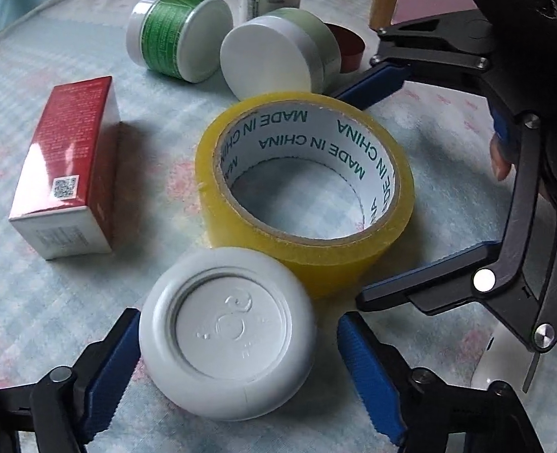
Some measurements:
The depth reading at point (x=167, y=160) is 162 mm.
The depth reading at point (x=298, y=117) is 148 mm.
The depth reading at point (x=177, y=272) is 84 mm.
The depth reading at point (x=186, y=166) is 161 mm.
